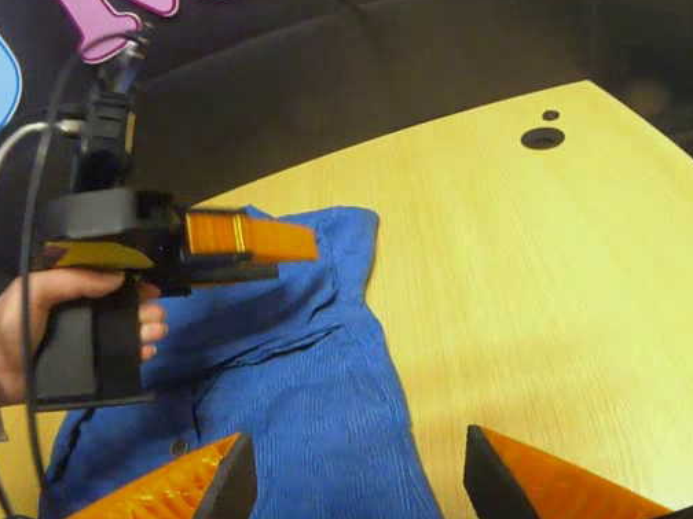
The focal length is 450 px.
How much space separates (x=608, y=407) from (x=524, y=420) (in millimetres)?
59

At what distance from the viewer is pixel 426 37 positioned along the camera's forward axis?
529 millimetres

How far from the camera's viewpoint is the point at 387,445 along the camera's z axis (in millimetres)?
272

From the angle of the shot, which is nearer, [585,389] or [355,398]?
[585,389]

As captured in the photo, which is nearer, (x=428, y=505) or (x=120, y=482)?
(x=428, y=505)

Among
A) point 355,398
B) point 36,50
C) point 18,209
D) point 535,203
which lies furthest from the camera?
point 18,209

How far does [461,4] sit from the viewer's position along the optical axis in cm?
48.6

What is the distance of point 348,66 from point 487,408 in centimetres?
51.9

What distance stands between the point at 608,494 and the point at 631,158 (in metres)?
0.466

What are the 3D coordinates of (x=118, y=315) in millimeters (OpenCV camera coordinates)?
(-137, 38, 239)

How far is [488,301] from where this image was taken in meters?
0.351

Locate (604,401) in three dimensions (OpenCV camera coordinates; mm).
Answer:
(172, 107, 243)

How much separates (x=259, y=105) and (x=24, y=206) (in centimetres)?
53.3

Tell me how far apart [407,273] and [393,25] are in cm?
38.6

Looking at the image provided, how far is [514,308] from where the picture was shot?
13.22 inches

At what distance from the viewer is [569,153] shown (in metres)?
0.467

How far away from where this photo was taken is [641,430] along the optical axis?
215 millimetres

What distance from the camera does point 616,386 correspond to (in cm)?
24.7

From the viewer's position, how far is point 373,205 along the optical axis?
534 millimetres

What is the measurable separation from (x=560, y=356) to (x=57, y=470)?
49.5cm

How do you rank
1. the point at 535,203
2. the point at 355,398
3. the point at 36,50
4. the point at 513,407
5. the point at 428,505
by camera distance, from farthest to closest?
the point at 36,50, the point at 535,203, the point at 355,398, the point at 513,407, the point at 428,505

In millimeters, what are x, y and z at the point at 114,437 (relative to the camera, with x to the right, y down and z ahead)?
(-236, 204, 370)

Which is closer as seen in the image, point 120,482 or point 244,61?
point 120,482
